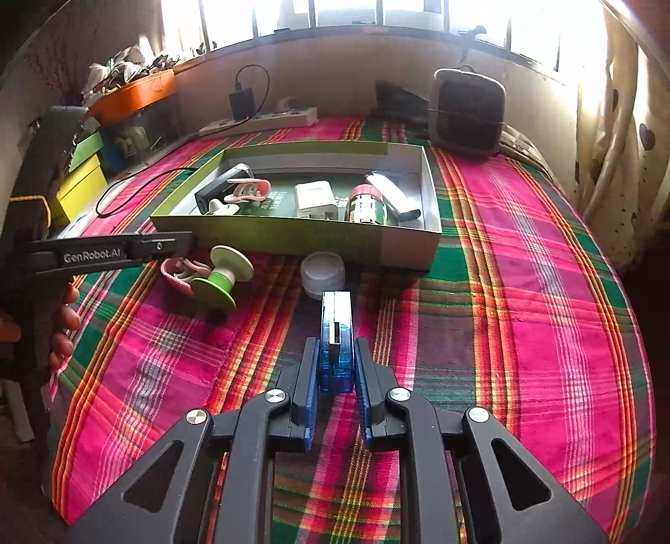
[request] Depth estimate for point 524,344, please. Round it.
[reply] approximately 5in
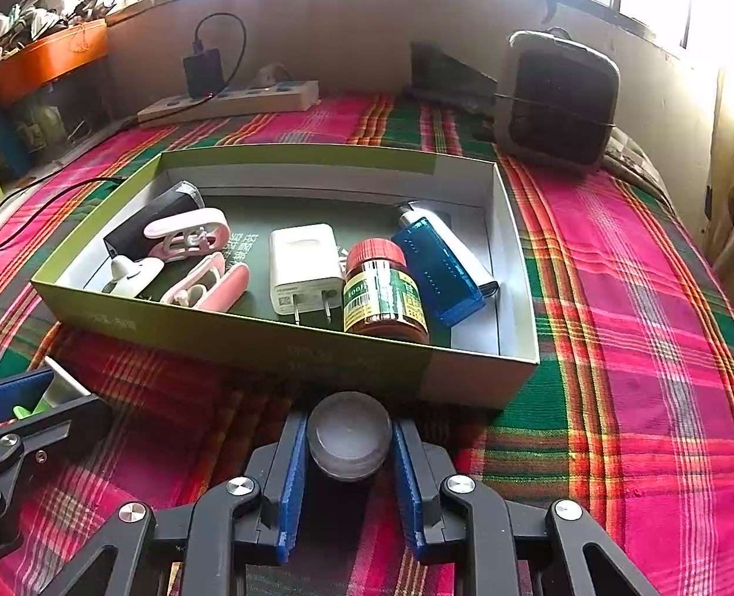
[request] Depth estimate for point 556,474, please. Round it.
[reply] approximately 4in
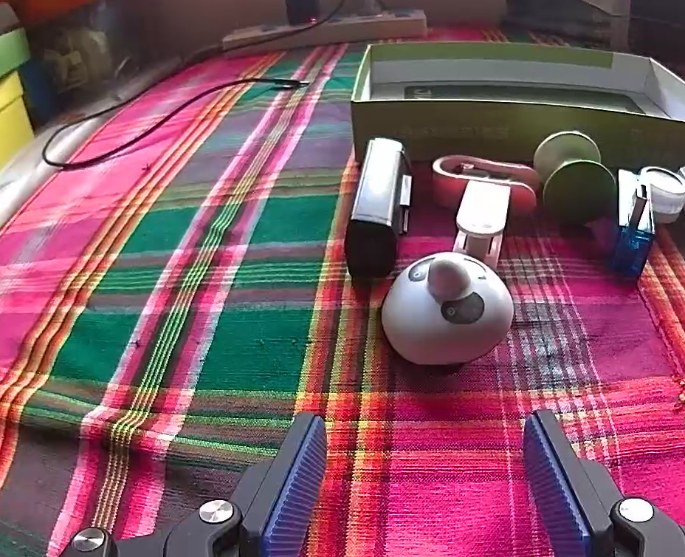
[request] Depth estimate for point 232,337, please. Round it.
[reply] approximately 6in
